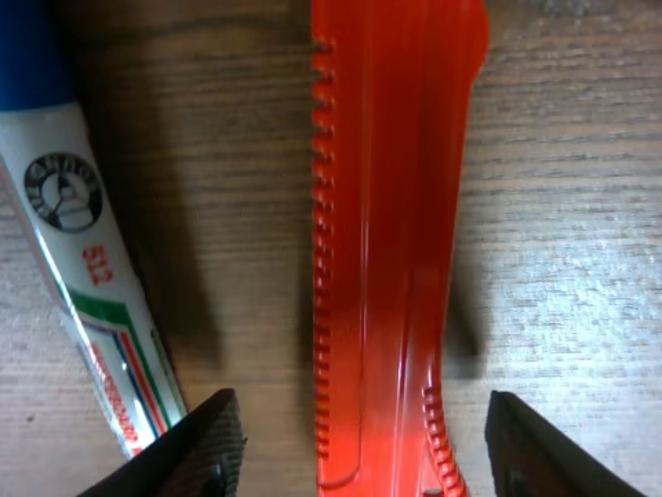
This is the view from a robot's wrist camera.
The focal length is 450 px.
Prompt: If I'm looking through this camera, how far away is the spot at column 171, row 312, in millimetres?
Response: ~103 millimetres

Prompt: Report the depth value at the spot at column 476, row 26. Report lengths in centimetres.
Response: ~6.6 centimetres

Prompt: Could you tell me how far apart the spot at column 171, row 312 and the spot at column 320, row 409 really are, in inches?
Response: ~1.6 inches

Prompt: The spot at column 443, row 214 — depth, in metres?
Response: ~0.076 metres

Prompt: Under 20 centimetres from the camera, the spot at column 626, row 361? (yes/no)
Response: Yes

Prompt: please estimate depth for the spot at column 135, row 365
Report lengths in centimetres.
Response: ~9.4 centimetres

